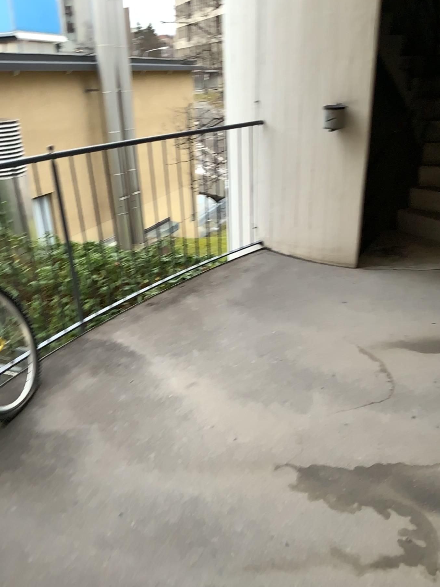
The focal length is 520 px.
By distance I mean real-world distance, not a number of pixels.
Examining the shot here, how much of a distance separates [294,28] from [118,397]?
2743mm

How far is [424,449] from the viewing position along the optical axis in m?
2.04

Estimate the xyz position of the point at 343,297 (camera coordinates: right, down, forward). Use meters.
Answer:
(0.82, 0.03, 3.45)

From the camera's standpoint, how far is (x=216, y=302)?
3.42 m

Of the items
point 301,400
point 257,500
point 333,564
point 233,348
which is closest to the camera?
point 333,564

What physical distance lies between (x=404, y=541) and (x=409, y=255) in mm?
2965

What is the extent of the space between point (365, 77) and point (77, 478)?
9.81 feet

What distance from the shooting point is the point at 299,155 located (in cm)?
385

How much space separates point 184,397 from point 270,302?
1.18 meters

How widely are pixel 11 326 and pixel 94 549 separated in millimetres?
1314

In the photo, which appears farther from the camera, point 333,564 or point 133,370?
point 133,370

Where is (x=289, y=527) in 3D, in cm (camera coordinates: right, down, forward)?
(23, 77, 171)

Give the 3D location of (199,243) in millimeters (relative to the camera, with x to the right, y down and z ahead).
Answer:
(-157, -379, 3944)

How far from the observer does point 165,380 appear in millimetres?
2551

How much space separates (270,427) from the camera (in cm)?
220

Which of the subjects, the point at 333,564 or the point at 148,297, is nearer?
the point at 333,564

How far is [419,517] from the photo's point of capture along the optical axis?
68.2 inches

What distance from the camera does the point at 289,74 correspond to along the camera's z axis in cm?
368

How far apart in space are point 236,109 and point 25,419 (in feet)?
9.95

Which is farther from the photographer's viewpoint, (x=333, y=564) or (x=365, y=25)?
(x=365, y=25)

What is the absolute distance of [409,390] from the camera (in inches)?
95.6

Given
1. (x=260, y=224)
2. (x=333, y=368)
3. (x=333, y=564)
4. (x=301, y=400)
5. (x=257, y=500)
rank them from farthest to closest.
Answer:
(x=260, y=224), (x=333, y=368), (x=301, y=400), (x=257, y=500), (x=333, y=564)

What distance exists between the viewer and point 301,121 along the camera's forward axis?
375 centimetres
